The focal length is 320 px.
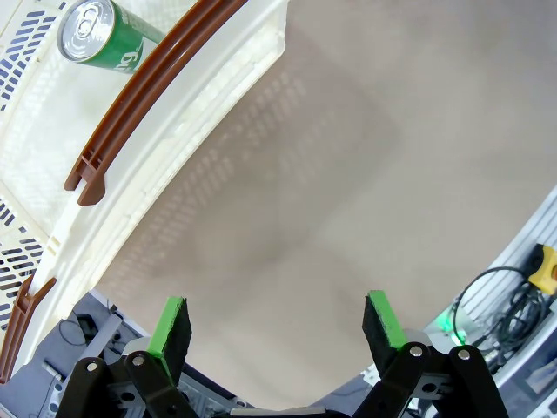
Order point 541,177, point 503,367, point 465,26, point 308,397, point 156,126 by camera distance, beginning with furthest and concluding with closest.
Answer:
point 503,367 > point 308,397 > point 541,177 > point 465,26 > point 156,126

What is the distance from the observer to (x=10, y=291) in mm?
245

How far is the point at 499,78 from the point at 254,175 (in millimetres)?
317

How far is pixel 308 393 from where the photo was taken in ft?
1.358

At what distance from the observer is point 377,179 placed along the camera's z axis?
0.324 meters

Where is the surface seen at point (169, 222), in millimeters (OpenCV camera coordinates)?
(-120, 9, 339)

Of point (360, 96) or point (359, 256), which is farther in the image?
point (359, 256)

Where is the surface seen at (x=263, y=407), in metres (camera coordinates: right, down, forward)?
(-0.021, 0.298, 0.424)

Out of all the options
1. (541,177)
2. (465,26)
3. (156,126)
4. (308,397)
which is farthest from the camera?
(308,397)

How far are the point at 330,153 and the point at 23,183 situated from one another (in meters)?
0.396

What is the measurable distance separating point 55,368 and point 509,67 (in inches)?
96.09

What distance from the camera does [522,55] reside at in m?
0.274

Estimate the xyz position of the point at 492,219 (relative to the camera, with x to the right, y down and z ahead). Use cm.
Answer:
(27.3, 0.7, 33.6)

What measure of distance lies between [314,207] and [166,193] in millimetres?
161

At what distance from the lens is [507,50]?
0.274 meters

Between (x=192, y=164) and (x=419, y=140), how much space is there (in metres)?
0.243

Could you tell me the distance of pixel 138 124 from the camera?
122mm

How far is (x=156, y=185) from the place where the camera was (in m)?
0.284

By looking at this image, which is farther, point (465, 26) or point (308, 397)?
point (308, 397)

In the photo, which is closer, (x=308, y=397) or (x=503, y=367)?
(x=308, y=397)

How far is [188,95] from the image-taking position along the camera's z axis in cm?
14.3

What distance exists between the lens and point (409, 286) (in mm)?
361

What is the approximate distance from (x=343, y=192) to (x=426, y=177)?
98 millimetres
